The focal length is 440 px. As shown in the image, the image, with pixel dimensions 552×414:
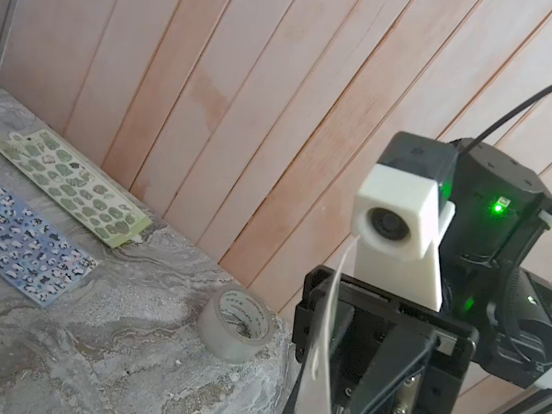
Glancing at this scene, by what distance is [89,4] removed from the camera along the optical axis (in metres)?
0.696

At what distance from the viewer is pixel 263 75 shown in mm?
667

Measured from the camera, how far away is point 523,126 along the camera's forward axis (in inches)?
23.27

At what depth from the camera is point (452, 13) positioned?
579 mm

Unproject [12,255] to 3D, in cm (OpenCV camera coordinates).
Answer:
(-28.7, 5.5, 53.1)

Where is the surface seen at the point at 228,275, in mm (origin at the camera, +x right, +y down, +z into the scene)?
(-73, 107, 719)

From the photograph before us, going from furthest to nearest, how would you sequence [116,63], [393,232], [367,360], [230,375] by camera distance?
[116,63], [230,375], [367,360], [393,232]

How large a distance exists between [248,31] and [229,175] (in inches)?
7.65

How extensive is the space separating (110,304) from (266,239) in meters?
0.273

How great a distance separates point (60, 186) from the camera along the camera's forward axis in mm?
641

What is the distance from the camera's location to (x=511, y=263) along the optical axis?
0.268 meters

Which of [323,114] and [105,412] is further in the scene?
[323,114]

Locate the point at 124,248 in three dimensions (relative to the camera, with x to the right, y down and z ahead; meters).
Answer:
(-0.202, 0.057, 0.633)

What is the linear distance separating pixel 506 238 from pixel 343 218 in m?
0.446

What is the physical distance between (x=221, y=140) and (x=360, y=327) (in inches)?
20.80

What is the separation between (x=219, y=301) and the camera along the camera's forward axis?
599 mm

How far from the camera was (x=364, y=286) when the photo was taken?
234mm

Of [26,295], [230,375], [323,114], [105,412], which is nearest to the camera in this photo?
[105,412]

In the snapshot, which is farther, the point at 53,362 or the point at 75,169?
the point at 75,169

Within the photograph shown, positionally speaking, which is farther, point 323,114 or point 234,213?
point 234,213

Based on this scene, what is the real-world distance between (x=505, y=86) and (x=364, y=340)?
0.496 meters

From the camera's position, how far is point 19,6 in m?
0.722

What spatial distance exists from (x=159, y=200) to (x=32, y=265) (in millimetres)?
265
